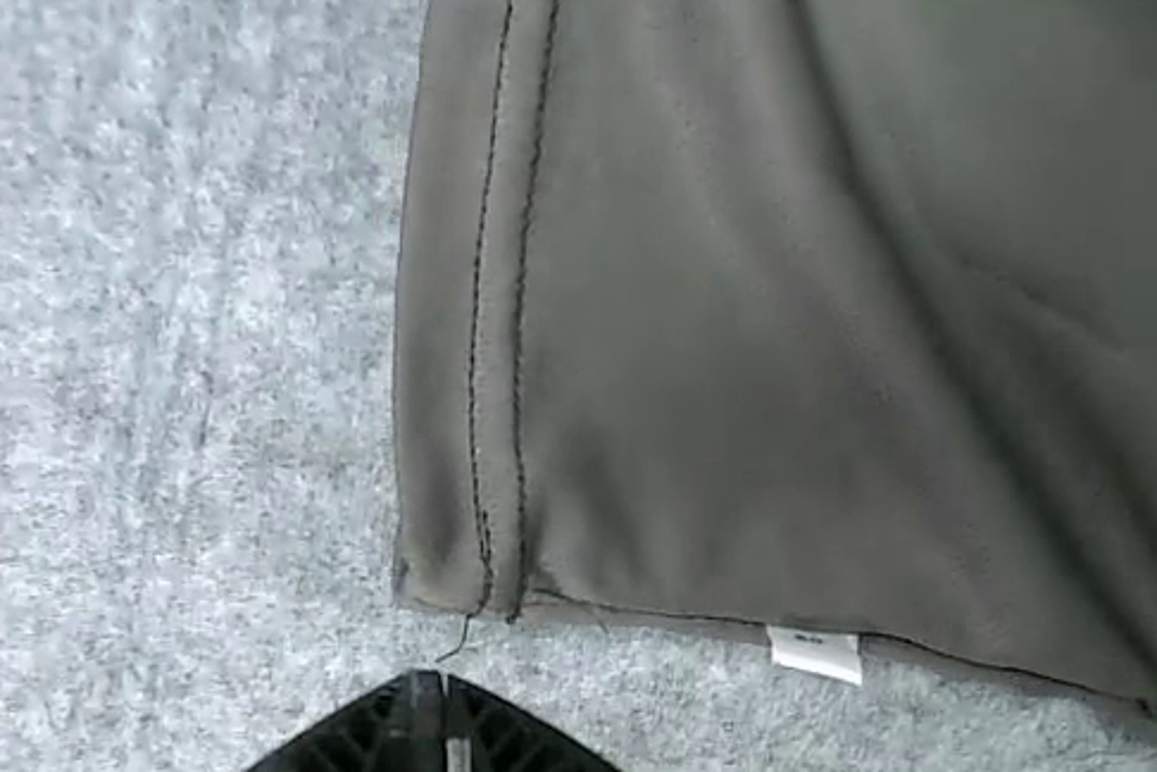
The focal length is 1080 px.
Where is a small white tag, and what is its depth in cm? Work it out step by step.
Position in the image: (812, 658)
Opposite edges: (770, 651), (860, 660)
Apparent size = √((860 - 770)² + (660 - 651)²) = 90 px
True size ≈ 1.6 cm
Depth = focal length · true size / apparent size = 1080 · 1.6 / 90 = 19.2 cm
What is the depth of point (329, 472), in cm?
18.1
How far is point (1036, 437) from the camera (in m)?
0.18
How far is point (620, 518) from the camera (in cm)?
18.4
